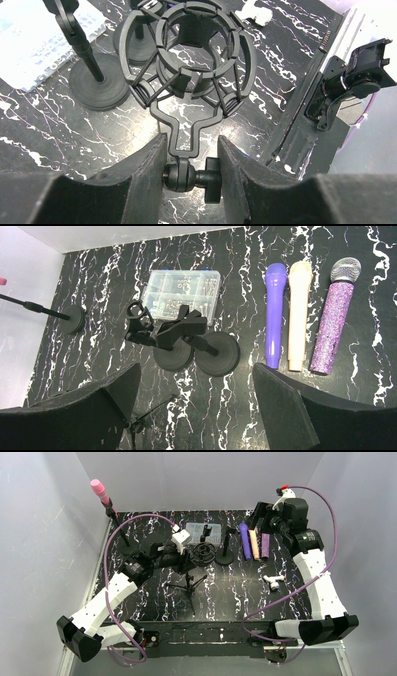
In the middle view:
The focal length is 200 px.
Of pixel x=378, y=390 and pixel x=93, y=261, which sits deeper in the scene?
Pixel x=93, y=261 is further away.
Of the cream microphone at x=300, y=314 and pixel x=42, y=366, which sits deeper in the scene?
Pixel x=42, y=366 is further away.
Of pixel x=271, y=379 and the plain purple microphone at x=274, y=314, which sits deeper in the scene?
The plain purple microphone at x=274, y=314 is further away.
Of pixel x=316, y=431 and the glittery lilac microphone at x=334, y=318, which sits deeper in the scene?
The glittery lilac microphone at x=334, y=318 is further away.
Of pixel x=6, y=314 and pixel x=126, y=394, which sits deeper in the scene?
Pixel x=6, y=314 is further away.
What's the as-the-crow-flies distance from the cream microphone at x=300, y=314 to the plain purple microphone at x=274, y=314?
About 5.0 centimetres apart.
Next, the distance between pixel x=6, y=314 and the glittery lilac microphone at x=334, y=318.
Estimated: 96.6 centimetres.
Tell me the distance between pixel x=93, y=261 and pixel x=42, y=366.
I get 41.4 centimetres.
